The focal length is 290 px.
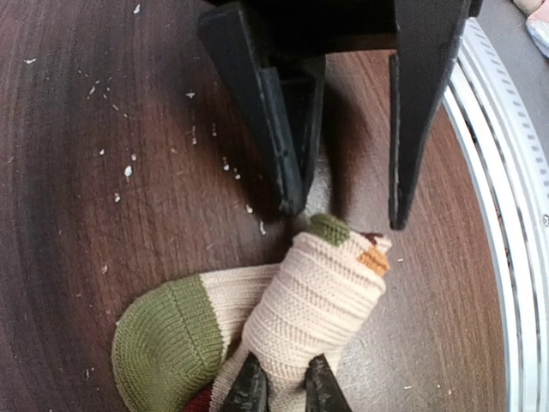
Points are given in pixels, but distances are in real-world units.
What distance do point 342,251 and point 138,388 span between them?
89 millimetres

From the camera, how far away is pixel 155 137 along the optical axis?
0.113 metres

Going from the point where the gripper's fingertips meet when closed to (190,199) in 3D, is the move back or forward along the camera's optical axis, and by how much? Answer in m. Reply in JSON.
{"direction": "forward", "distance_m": 0.018}

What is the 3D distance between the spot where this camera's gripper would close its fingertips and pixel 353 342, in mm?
37

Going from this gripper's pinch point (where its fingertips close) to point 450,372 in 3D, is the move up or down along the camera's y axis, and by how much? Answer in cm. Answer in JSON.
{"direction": "down", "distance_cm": 3.3}

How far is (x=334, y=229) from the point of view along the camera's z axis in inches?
3.26

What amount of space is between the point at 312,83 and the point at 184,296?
0.102m

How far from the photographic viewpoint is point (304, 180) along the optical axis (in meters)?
0.115

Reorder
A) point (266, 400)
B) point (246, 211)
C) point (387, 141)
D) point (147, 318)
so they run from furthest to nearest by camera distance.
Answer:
1. point (387, 141)
2. point (246, 211)
3. point (147, 318)
4. point (266, 400)

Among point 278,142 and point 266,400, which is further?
point 278,142

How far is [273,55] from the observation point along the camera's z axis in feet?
0.289

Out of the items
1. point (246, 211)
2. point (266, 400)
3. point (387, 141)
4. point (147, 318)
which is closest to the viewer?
point (266, 400)

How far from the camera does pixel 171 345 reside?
0.299 ft

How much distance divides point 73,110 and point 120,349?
10.8 cm

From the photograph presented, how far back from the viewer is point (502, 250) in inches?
5.87

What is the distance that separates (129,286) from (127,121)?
7.1 cm

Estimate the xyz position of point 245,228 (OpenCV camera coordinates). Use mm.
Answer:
(-14, 6, 114)

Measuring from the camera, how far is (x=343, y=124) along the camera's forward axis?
0.137 m

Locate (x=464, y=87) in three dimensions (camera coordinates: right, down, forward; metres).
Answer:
(0.137, -0.095, 0.173)

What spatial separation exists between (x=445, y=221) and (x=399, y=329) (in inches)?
2.52

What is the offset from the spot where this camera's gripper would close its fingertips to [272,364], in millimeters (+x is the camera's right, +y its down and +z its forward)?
(-4, -9, -16)

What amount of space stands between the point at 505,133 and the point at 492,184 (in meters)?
0.058

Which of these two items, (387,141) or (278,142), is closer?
(278,142)

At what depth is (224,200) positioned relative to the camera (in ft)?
0.376

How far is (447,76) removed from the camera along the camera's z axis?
0.061 metres

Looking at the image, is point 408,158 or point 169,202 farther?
point 169,202

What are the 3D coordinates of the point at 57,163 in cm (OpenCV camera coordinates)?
(-9.9, -2.2, 10.0)
